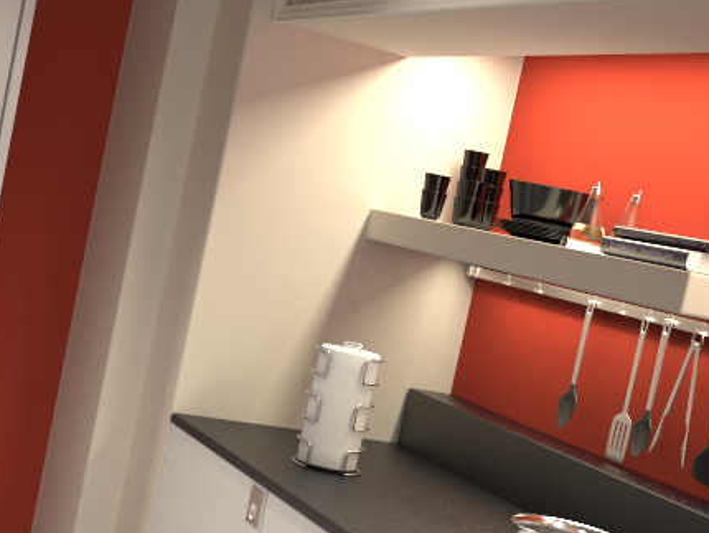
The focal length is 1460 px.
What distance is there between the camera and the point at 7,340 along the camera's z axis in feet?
14.3

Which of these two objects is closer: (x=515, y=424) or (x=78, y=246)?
(x=515, y=424)

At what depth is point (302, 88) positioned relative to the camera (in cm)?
391

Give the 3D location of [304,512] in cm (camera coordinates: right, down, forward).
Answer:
(-11, 52, 305)

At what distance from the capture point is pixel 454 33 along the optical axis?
337cm

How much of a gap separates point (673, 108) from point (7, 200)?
1.95 metres

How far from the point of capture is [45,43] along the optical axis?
4.30 meters

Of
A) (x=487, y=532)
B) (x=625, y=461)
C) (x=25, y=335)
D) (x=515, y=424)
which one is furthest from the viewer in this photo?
(x=25, y=335)

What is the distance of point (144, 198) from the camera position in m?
4.04

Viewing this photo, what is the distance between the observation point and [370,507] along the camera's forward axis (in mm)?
3164

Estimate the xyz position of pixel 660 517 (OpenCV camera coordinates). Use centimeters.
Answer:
(64, 53, 312)

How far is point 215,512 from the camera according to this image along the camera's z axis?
351 cm

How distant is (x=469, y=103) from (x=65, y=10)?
1.22 meters

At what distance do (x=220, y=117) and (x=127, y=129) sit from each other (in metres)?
0.45

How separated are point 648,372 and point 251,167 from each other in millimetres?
1160

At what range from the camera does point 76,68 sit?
435cm

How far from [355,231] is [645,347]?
3.01ft

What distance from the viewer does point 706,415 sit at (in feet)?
10.7

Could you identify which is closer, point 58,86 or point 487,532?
point 487,532

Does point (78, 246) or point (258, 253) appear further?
point (78, 246)

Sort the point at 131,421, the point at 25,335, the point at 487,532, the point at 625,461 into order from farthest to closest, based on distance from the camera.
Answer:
the point at 25,335, the point at 131,421, the point at 625,461, the point at 487,532

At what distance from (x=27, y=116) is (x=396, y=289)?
3.99ft

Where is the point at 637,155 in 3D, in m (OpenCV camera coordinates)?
(0.69, -0.27, 3.65)
